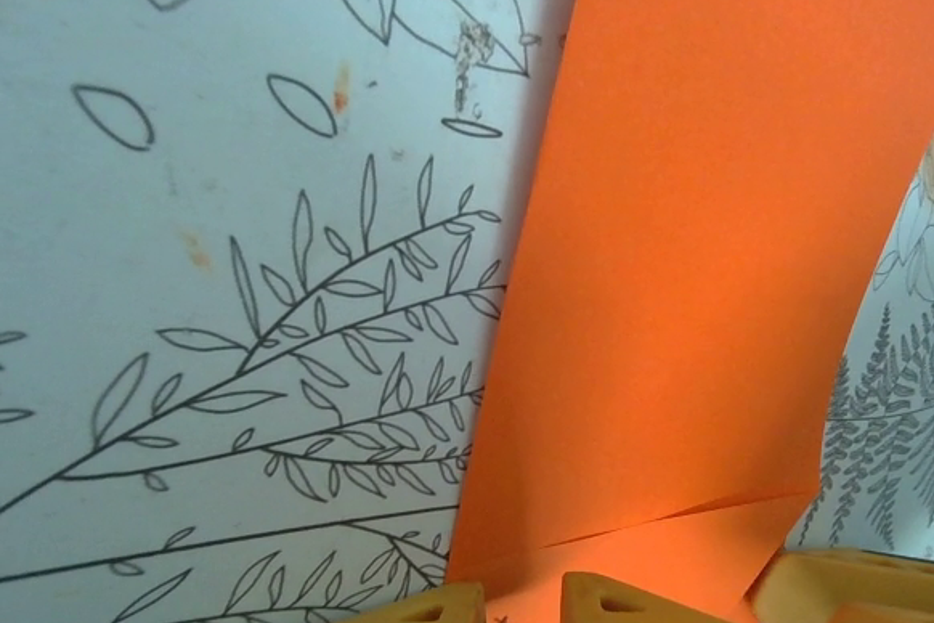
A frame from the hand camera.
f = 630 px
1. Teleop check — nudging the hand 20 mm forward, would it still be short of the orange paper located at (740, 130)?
yes
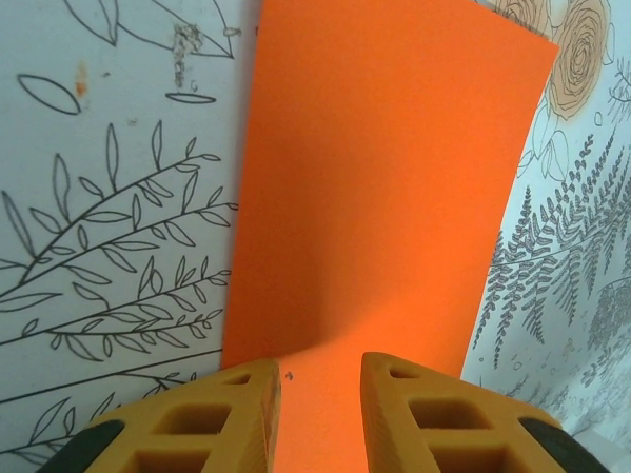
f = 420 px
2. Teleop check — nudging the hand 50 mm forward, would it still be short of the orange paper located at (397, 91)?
no
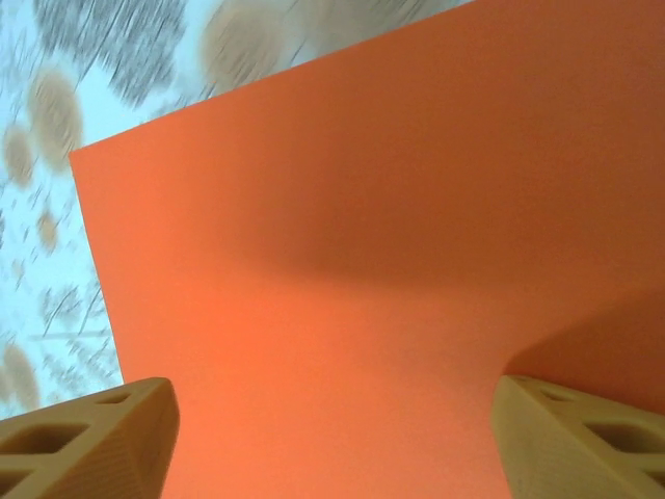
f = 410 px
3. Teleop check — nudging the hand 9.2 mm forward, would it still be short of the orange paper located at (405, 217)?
yes
